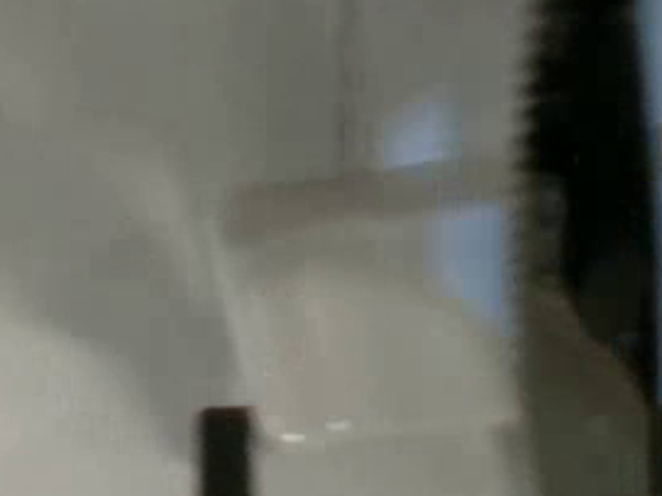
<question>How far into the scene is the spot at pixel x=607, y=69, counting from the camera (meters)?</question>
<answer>About 0.178 m</answer>
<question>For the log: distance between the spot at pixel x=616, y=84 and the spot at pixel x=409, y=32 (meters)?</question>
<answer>About 0.027 m</answer>
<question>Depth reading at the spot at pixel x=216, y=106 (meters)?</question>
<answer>About 0.192 m</answer>
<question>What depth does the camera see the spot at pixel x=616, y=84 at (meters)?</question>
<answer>About 0.177 m</answer>
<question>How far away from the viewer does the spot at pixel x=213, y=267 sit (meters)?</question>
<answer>About 0.200 m</answer>
